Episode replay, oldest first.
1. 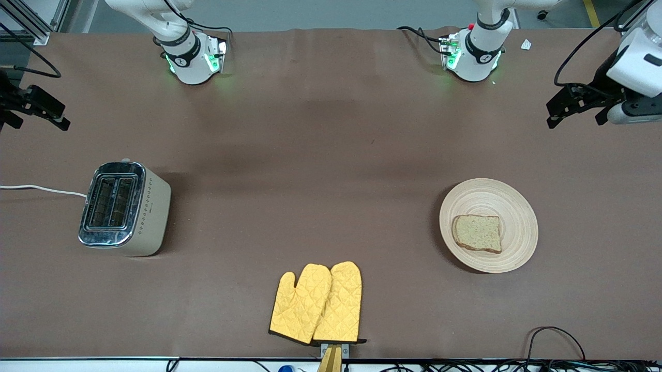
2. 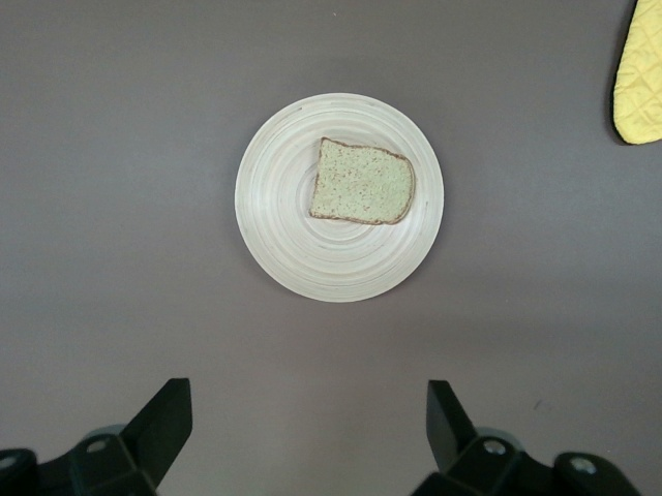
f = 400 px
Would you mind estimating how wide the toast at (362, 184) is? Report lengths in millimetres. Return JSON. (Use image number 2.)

{"result_mm": 144}

